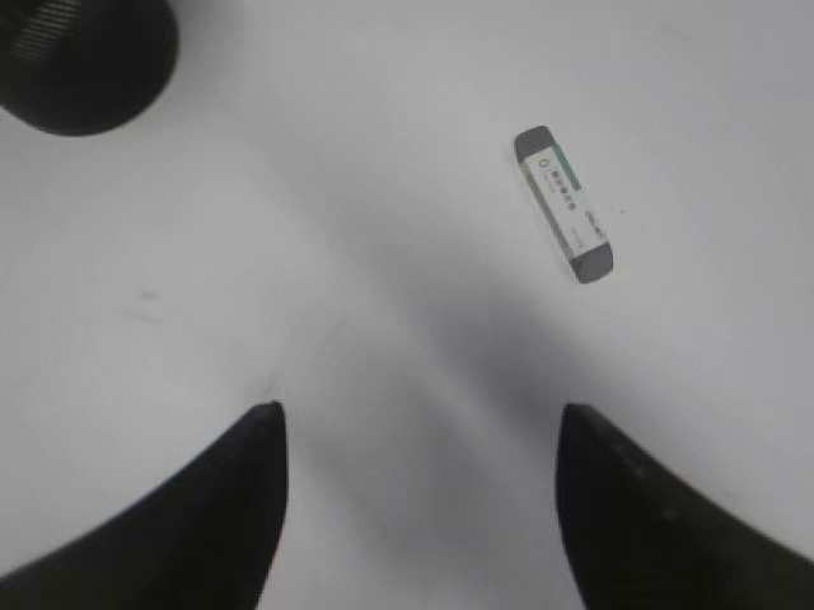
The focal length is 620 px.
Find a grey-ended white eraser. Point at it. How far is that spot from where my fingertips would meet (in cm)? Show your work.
Where the fingertips would meet: pixel (421, 466), depth ≈ 12.0 cm
Grey-ended white eraser: pixel (555, 184), depth ≈ 24.9 cm
Ahead = object depth − fingertip depth = 24.9 − 12.0 = 12.9 cm
Right of the fingertips ≈ 5.6 cm
Down from the fingertips ≈ -7.4 cm
Distance = √(ahead² + right² + down²) = √(12.9² + 5.6² + (-7.4)²) = 15.9 cm
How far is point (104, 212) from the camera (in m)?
0.25
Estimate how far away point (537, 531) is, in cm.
23.5
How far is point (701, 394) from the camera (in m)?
0.25
